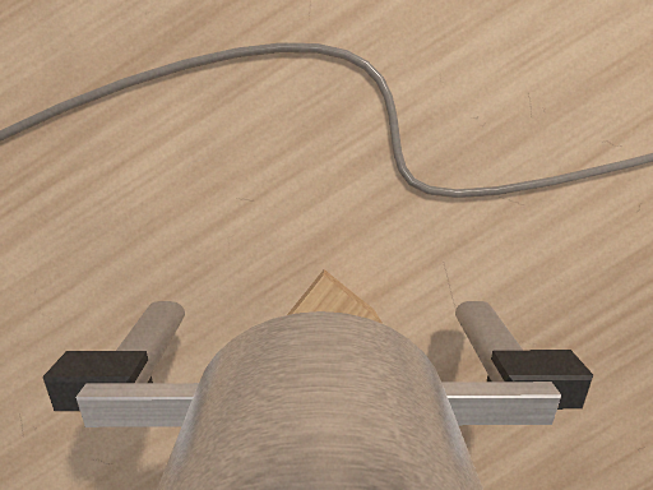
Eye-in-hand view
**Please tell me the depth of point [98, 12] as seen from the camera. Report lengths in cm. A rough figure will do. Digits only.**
17

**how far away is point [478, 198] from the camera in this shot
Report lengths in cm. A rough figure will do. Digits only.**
17

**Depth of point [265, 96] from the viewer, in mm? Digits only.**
167

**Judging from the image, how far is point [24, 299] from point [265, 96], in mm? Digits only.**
132

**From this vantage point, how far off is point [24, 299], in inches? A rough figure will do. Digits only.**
7

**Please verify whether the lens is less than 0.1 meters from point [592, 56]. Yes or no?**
no

